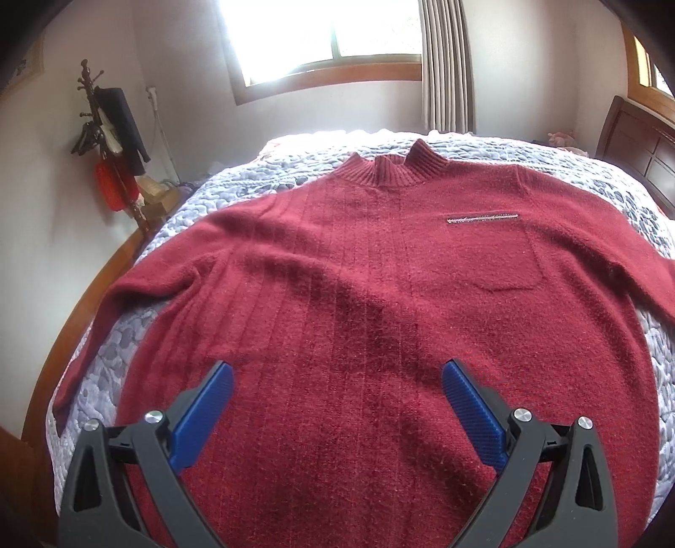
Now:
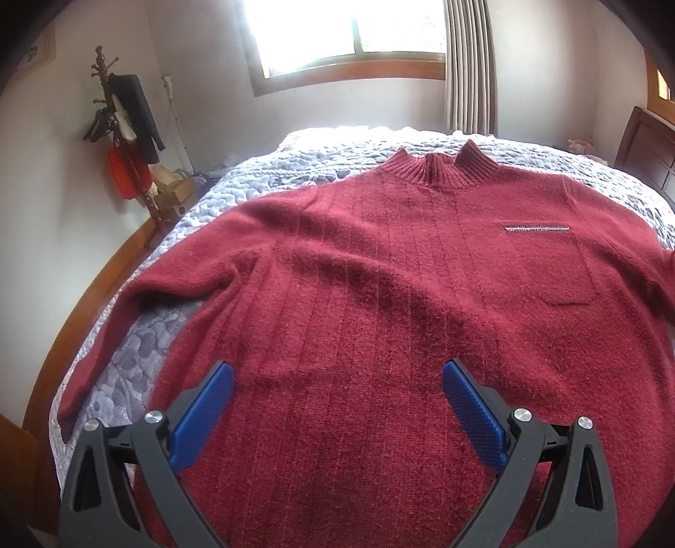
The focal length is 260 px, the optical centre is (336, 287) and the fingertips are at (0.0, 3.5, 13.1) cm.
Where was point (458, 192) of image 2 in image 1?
[404, 189]
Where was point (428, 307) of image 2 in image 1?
[351, 296]
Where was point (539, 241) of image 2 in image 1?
[482, 230]
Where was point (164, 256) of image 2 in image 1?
[140, 263]
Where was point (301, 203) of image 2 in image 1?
[257, 211]
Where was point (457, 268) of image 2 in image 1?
[389, 260]
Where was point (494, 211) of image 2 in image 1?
[438, 205]
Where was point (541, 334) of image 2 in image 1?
[471, 319]
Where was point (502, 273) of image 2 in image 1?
[435, 263]
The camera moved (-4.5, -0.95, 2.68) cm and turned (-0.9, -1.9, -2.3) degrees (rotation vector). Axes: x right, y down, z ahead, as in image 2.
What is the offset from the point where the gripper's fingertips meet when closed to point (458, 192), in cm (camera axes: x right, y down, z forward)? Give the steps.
Same point in image 1: (404, 189)
Lens distortion: too large to triangulate
Estimated depth ≈ 26.6 cm
Right of the camera ≈ 14.2 cm
Down from the camera ≈ -11.2 cm
Offset = (right, down, depth) − fingertips = (14.2, -11.2, 26.6) − (0.0, 3.5, 13.1) = (14.2, -14.7, 13.5) cm
Is that point where the fingertips would close? no
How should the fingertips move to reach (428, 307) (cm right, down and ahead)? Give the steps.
Same point in image 1: (351, 296)
Lens distortion: small
Without the rotation = (351, 296) rotated by (0.9, 1.9, 2.3) degrees = (359, 293)
Parallax in x = 359 − 428 = -69 px
Pixels from centre = 359 − 336 = 23 px
Depth = (focal length × move right − pixels from centre × move ahead) ÷ parallax = (260 × (-4.5) − 23 × 2.68) ÷ (-69) = (-1170 − 61.64) ÷ (-69) = -1231.64 ÷ (-69) = 17.8 cm
Right of the camera ≈ 6.6 cm
Down from the camera ≈ 1.4 cm
Offset = (right, down, depth) − fingertips = (6.6, 1.4, 17.8) − (0.0, 3.5, 13.1) = (6.6, -2.1, 4.7) cm
Is that point where the fingertips would close? no
